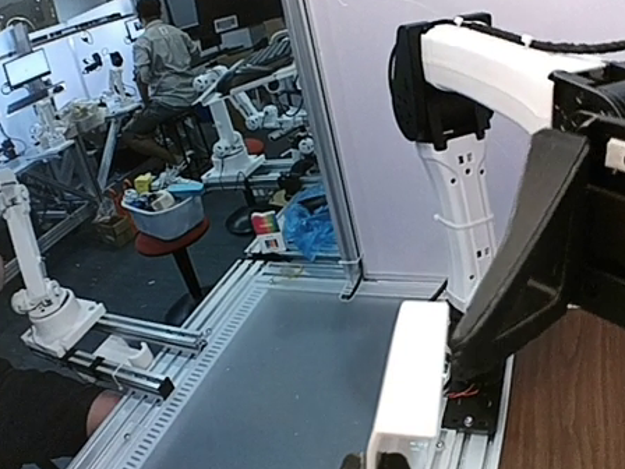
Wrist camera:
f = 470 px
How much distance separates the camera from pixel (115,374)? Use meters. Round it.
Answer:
0.7 meters
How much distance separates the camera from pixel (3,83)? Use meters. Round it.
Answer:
2.7 meters
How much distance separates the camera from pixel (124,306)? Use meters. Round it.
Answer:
2.4 meters
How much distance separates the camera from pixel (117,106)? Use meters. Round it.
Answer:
3.3 meters
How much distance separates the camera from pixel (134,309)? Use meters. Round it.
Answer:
2.4 meters
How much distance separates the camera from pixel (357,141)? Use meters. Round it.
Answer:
0.7 meters
